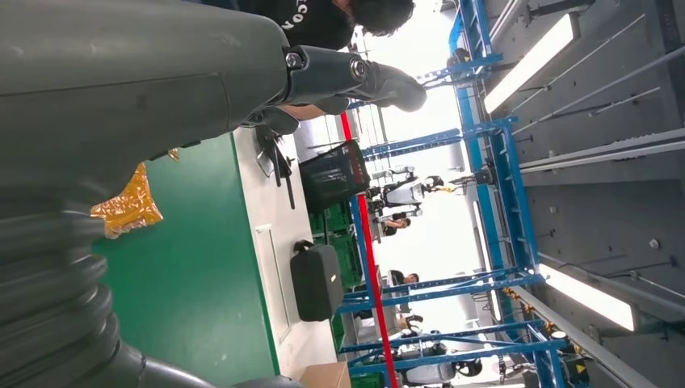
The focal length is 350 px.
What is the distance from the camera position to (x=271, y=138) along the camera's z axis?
97.6cm
